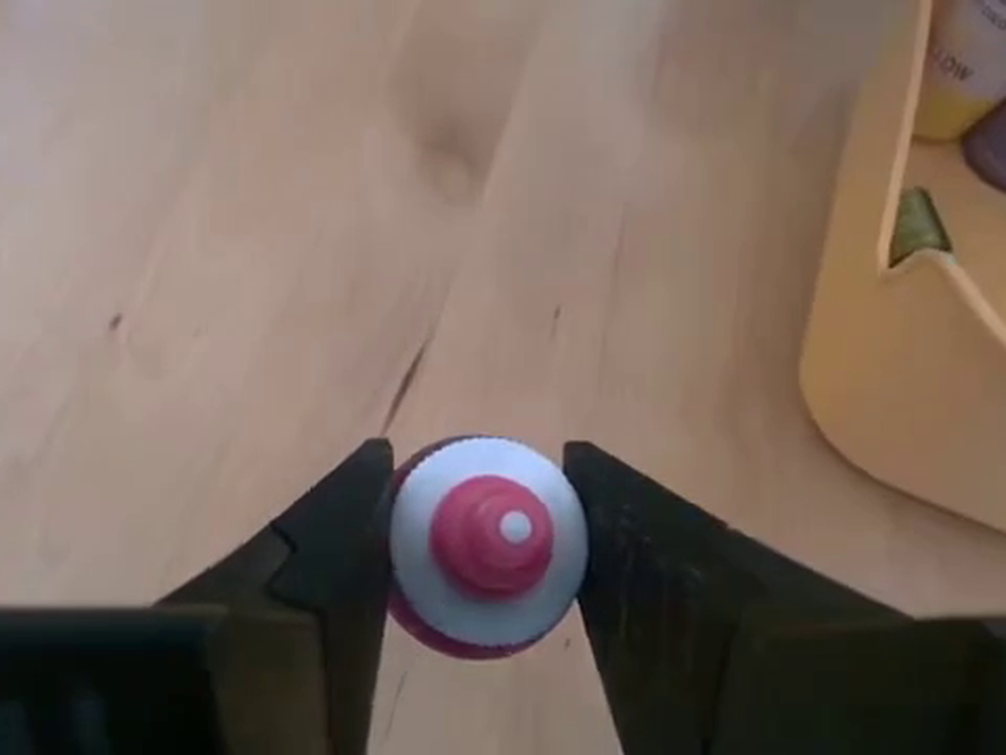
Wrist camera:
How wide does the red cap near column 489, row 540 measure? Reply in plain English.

The red cap near column 489, row 540 is approximately 1.5 cm in width.

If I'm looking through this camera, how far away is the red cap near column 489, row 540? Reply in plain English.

From where the picture was taken, the red cap near column 489, row 540 is about 8.1 cm away.

